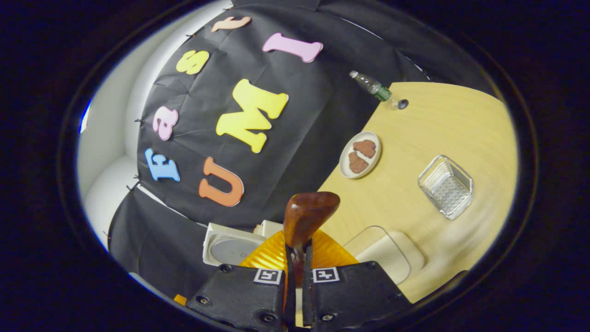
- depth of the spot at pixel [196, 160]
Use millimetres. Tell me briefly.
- Roughly 736 mm.
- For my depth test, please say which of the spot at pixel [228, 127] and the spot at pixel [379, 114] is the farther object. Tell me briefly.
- I think the spot at pixel [228, 127].
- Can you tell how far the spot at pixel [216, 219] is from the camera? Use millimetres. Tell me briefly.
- It's roughly 831 mm from the lens.
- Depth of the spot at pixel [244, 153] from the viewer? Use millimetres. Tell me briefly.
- Its depth is about 743 mm.
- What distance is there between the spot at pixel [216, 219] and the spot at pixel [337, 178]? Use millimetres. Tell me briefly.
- About 804 mm.
